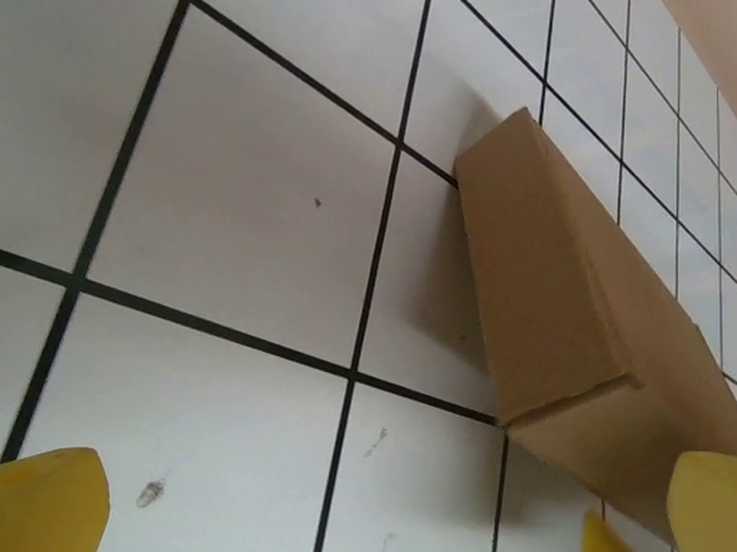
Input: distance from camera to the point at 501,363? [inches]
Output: It's about 7.4 inches away.
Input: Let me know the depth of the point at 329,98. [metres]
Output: The camera is 0.220 metres from the point at 329,98.
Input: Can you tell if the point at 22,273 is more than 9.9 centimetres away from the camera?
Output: yep
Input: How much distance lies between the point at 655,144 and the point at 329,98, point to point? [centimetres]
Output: Just about 32.9 centimetres.
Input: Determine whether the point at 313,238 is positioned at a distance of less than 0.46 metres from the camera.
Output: yep
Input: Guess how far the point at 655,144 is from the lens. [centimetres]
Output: 44.2 centimetres from the camera.
